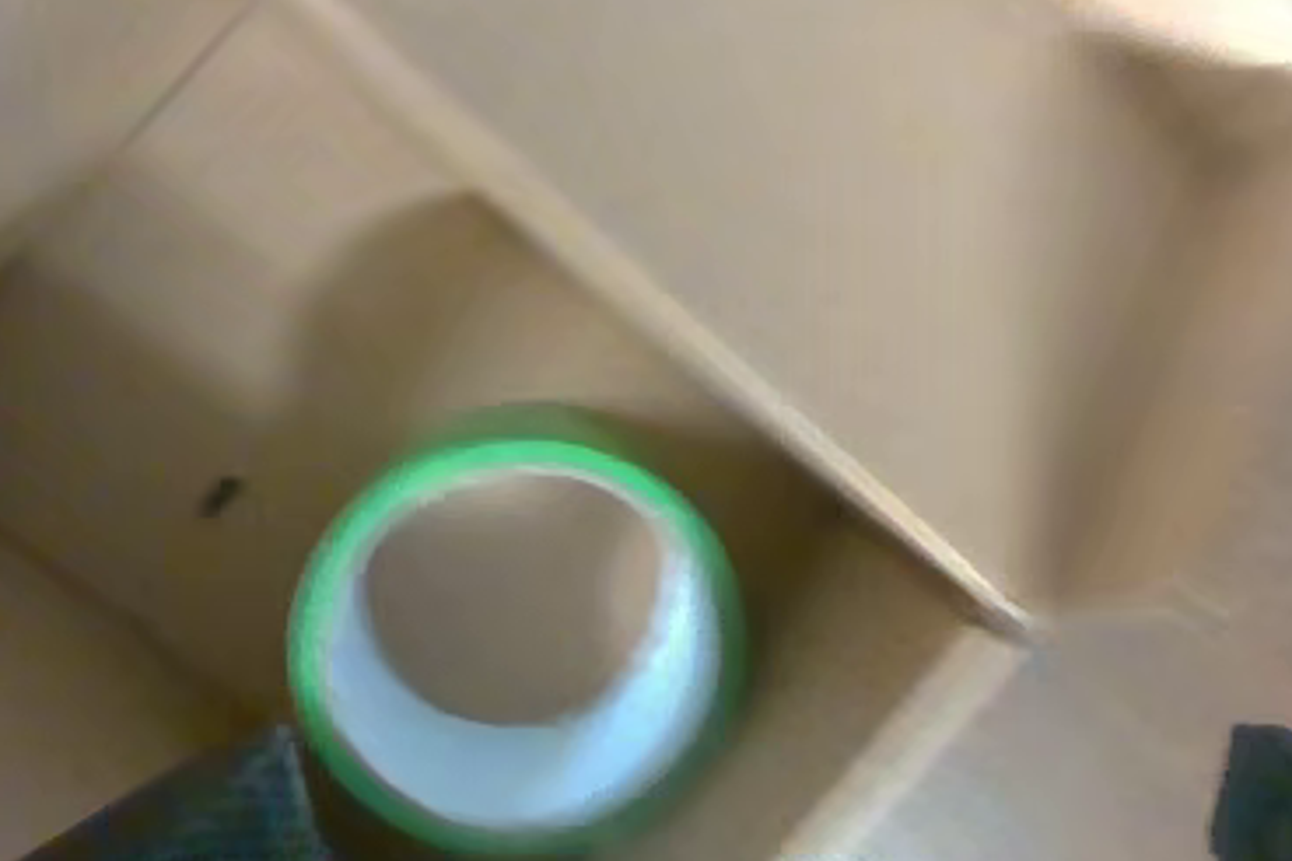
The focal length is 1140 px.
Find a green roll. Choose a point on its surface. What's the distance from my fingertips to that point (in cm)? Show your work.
Where the fingertips would meet: at (768, 777), depth ≈ 9.5 cm
Green roll: at (526, 789), depth ≈ 25.2 cm
Forward = object depth - fingertip depth = 25.2 - 9.5 = 15.7 cm
Right of the fingertips ≈ -5.4 cm
Down from the fingertips ≈ 6.1 cm
Straight-line distance = √(forward² + right² + down²) = √(15.7² + (-5.4)² + 6.1²) = 17.7 cm
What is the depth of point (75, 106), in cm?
21.3
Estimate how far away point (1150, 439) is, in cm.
22.2
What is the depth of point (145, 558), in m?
0.26
